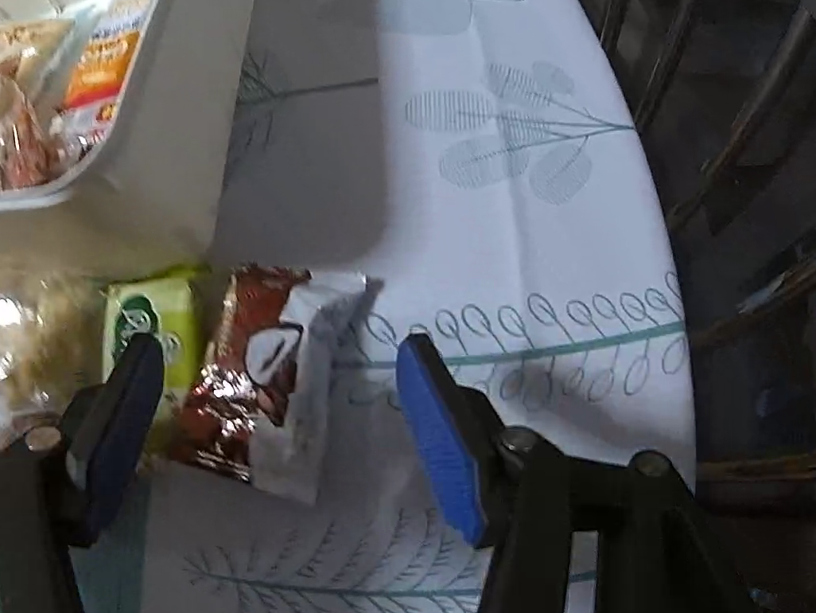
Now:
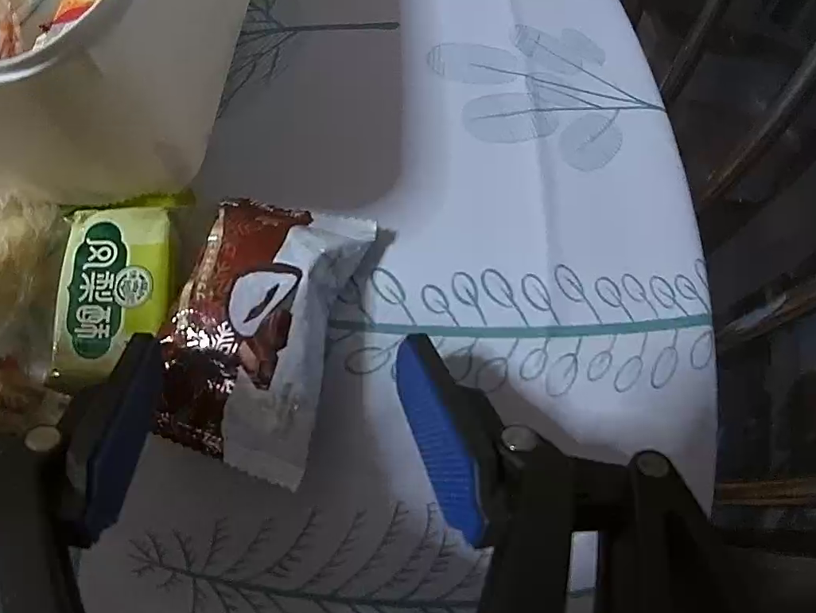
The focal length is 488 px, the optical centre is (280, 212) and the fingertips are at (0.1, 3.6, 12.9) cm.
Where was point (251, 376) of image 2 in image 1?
[269, 416]
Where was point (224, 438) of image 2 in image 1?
[252, 467]
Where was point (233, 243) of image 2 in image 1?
[245, 306]
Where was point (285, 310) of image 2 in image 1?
[291, 361]
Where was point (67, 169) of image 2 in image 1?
[98, 254]
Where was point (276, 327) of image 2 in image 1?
[285, 375]
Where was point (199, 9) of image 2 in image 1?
[195, 102]
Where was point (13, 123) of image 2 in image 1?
[48, 227]
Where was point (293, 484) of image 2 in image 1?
[310, 501]
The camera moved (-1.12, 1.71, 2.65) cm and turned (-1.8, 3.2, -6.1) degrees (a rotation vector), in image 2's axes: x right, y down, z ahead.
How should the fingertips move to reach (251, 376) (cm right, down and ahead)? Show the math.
Match in image 1: (269, 416)
Lens distortion: small
With the camera's turn undone = (269, 416) rotated by (1.8, -3.2, 6.1) degrees = (221, 395)
Parallax in x = 221 − 251 = -30 px
Pixels from centre = 221 − 280 = -59 px
Depth = (focal length × move right − pixels from centre × move ahead) / parallax = (488 × (-1.12) − (-59) × 2.65) / (-30) = (-546.56 − (-156.35)) / (-30) = -390.21 / (-30) = 13.0 cm
Right of the camera = (x − centre x) × depth / focal length = (251 − 280) × 13.0 / 488 = -0.8 cm
Down from the camera = (y − centre y) × depth / focal length = (376 − 212) × 13.0 / 488 = 4.4 cm
From the fingertips = (right, down, depth) − fingertips = (-0.8, 4.4, 13.0) − (0.1, 3.6, 12.9) = (-0.9, 0.8, 0.1) cm
Between the fingers? yes
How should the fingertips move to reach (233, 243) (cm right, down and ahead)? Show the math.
Match in image 1: (245, 306)
Lens distortion: small
With the camera's turn undone = (245, 306) rotated by (1.8, -3.2, 6.1) degrees = (209, 285)
Parallax in y = 285 − 243 = 42 px
Pixels from centre = 285 − 212 = 73 px
Depth = (focal length × move down − pixels from centre × move ahead) / parallax = (488 × 1.71 − 73 × 2.65) / 42 = (834.48 − 193.45) / 42 = 641.03 / 42 = 15.3 cm
Right of the camera = (x − centre x) × depth / focal length = (233 − 280) × 15.3 / 488 = -1.5 cm
Down from the camera = (y − centre y) × depth / focal length = (243 − 212) × 15.3 / 488 = 1.0 cm
From the fingertips = (right, down, depth) − fingertips = (-1.5, 1.0, 15.3) − (0.1, 3.6, 12.9) = (-1.6, -2.6, 2.4) cm
Between the fingers? no
